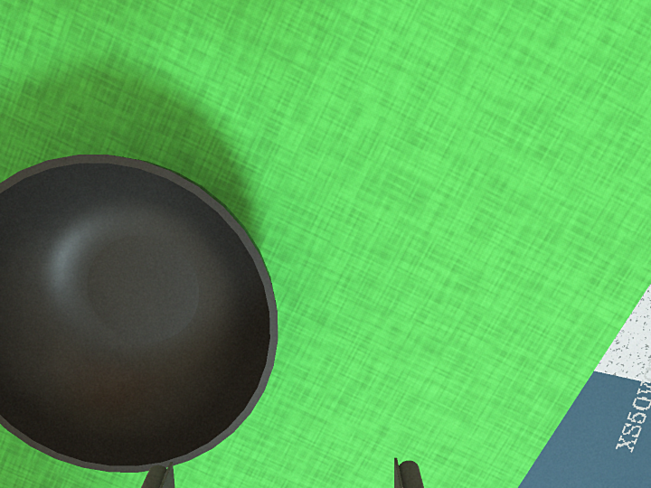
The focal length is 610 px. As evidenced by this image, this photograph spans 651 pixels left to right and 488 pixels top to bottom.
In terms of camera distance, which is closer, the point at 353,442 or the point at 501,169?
the point at 501,169

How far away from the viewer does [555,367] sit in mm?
278

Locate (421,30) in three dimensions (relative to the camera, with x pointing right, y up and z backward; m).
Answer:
(0.038, 0.085, -0.244)

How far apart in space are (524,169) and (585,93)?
38mm

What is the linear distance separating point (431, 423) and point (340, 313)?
0.228ft

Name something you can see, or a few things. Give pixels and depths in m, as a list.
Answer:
- bowl (127, 314): 0.272 m

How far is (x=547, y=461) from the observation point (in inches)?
11.42

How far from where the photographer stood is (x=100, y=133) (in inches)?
10.12

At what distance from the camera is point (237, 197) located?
26.2cm

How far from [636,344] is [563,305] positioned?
0.039 m

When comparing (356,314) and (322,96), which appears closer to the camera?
(322,96)

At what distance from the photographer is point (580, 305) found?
0.270 meters

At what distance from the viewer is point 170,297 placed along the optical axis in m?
0.270

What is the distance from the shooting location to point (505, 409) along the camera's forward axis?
0.931 ft

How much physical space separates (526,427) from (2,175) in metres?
0.261

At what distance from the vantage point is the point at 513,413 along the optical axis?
11.18 inches

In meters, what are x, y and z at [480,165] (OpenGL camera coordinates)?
(0.065, 0.033, -0.256)

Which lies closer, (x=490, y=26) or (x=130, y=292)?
(x=490, y=26)
